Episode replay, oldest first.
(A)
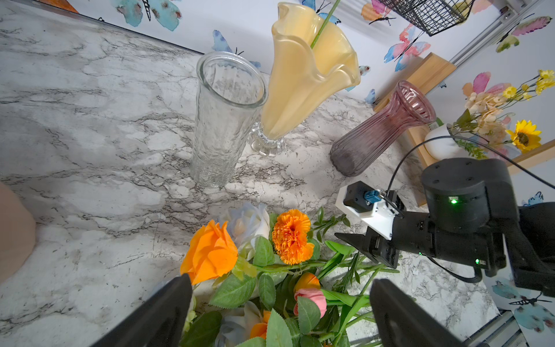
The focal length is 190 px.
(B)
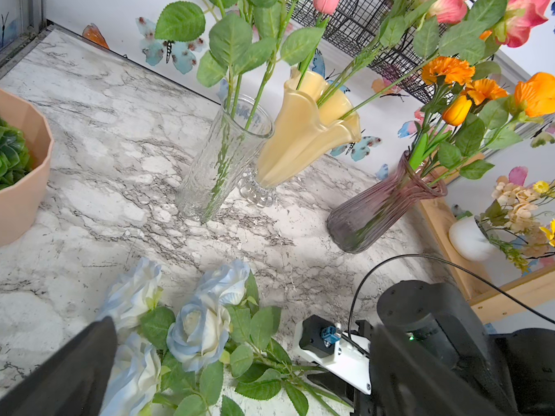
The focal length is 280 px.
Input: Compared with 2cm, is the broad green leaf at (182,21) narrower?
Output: no
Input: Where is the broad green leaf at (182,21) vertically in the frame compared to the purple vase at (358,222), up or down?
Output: up
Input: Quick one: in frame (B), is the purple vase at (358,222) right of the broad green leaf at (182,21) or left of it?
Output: right
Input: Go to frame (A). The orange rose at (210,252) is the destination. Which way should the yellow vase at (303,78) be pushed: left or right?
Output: left
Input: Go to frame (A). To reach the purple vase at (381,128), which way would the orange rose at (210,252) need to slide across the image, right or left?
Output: right
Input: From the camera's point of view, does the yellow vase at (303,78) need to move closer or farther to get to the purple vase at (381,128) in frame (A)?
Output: farther
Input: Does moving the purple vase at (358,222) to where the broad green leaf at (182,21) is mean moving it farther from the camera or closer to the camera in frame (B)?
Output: closer
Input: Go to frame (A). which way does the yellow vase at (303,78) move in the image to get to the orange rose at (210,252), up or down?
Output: down
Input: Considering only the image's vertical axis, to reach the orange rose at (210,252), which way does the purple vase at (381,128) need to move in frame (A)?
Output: down
